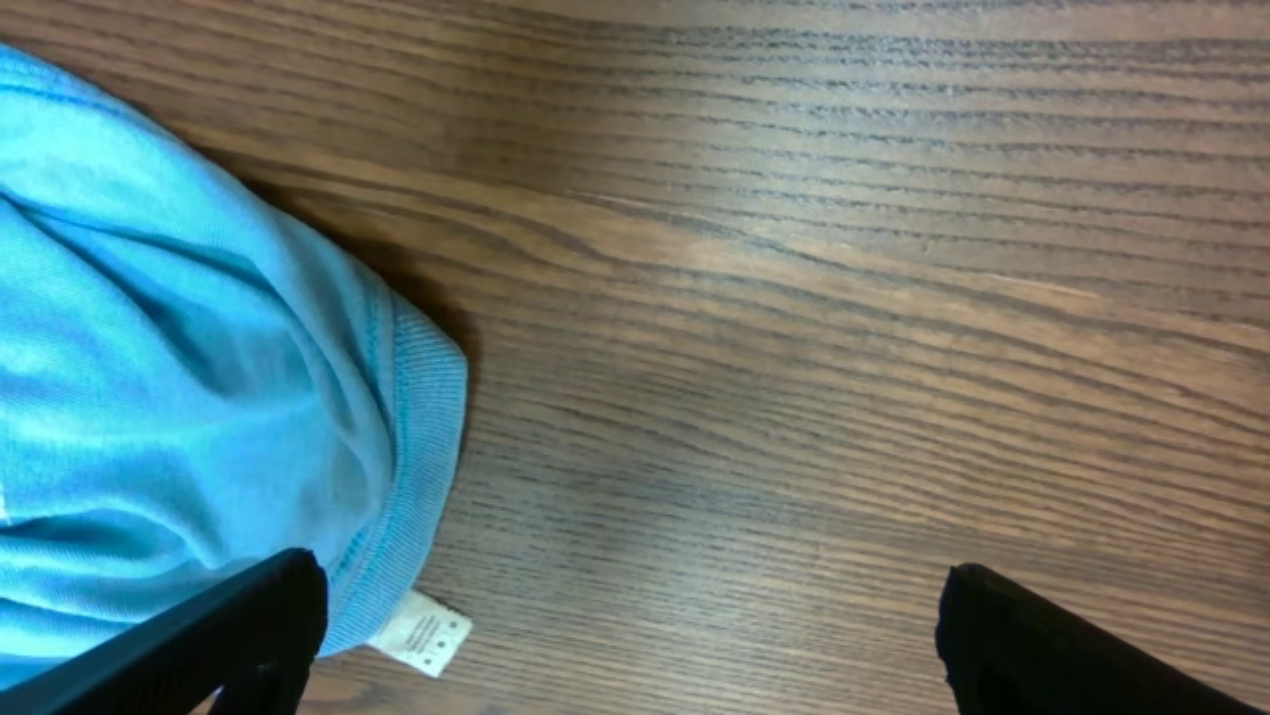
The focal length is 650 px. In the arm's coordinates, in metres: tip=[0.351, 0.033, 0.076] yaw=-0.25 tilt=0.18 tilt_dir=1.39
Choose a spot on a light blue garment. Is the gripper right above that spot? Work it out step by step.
Light blue garment: pixel (235, 386)
Spot straight below the gripper: (637, 398)
Gap right in the image ~ -0.104 m
Gap up in the image ~ 0.007 m
Image right, in the arm's axes = (cos(yaw), sin(yaw)) = (cos(-0.25), sin(-0.25)) = (0.969, -0.247)
Image up, in the arm's axes = (-sin(yaw), cos(yaw)) = (0.247, 0.969)
Move = gap right * image right + gap up * image up = -0.104 * (0.969, -0.247) + 0.007 * (0.247, 0.969) = (-0.099, 0.032) m
Goal = tip + move = (0.351, 0.033) + (-0.099, 0.032) = (0.252, 0.065) m
Distance to move = sqrt((-0.099)**2 + 0.032**2) = 0.104 m
Lined up (within 0.02 m)? 0.104 >= 0.02, so no
